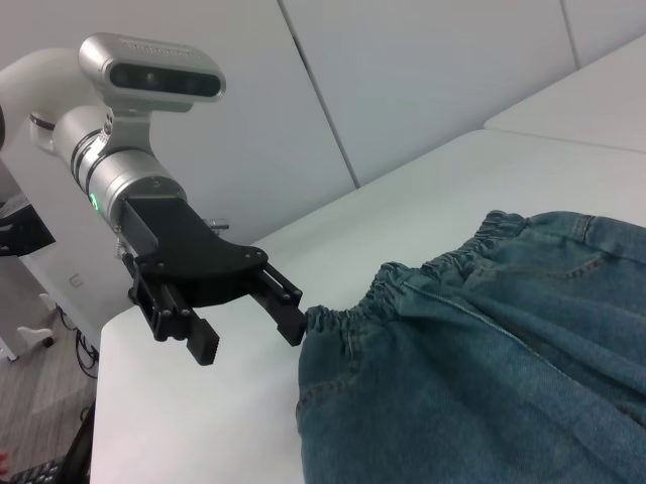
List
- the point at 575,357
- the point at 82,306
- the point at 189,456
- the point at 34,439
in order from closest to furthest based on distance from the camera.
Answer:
the point at 575,357
the point at 189,456
the point at 82,306
the point at 34,439

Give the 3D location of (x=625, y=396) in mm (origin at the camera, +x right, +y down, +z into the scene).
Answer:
(165, 86, 344)

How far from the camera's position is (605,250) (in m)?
0.464

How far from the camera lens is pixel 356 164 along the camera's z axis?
0.875m

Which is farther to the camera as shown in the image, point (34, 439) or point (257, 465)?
point (34, 439)

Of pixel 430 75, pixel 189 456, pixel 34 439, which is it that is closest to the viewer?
pixel 189 456

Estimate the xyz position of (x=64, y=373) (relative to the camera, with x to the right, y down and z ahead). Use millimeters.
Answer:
(-1030, 506, 2393)

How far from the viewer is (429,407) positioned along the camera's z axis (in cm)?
39.9

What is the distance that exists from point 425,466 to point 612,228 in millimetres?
247

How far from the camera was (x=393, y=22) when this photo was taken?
2.685ft

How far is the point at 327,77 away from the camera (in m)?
0.817

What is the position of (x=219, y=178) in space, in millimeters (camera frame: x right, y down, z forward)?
(-148, -87, 822)

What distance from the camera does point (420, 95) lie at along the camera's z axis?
2.843 ft

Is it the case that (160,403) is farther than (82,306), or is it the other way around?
(82,306)

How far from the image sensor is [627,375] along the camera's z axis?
1.155ft

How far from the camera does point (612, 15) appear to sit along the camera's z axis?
35.83 inches

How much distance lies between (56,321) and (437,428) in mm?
2956

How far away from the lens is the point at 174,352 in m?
0.650

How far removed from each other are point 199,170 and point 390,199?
0.254 meters

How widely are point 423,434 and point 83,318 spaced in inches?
54.82

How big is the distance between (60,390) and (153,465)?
6.585ft

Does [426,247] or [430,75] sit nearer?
[426,247]

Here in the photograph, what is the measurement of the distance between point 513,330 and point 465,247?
0.132 meters
